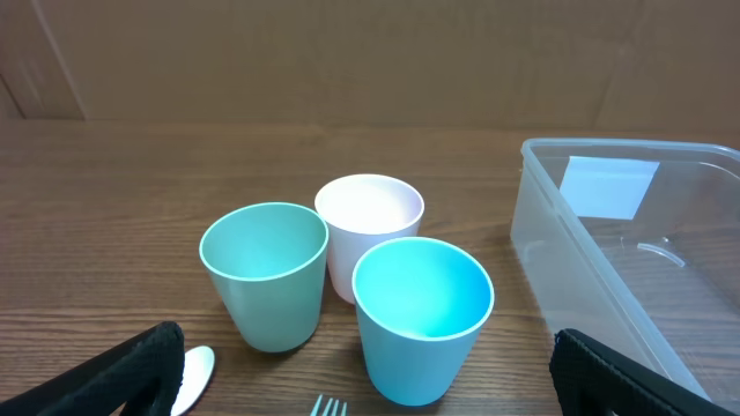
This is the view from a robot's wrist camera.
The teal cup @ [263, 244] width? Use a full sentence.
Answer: The breadth of the teal cup @ [263, 244] is about 2.6 inches.
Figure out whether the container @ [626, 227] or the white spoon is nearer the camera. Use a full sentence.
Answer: When the white spoon and the container @ [626, 227] are compared by distance to the camera, the closer is the white spoon.
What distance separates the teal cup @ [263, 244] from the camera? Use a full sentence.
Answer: From where the picture was taken, the teal cup @ [263, 244] is about 10.9 inches away.
